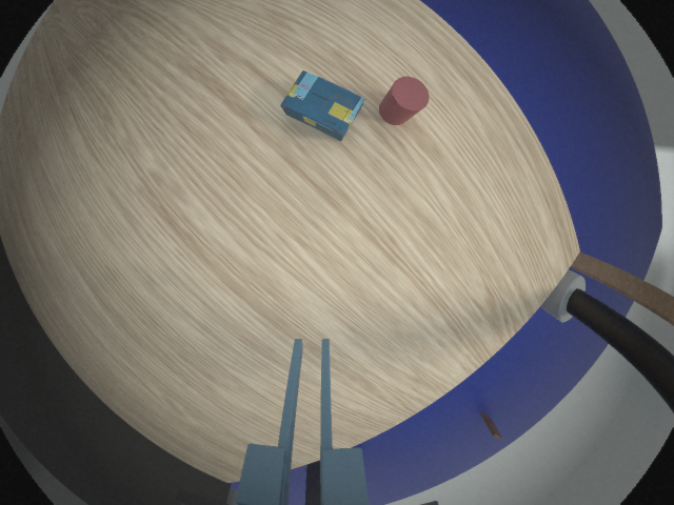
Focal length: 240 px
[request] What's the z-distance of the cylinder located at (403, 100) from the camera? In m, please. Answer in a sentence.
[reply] It's 0.153 m away.
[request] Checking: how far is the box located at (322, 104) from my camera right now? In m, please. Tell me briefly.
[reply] Depth: 0.170 m.
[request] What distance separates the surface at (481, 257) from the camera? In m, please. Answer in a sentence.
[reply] It's 0.247 m away.
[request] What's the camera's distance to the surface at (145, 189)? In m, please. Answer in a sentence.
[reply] That's 0.210 m.
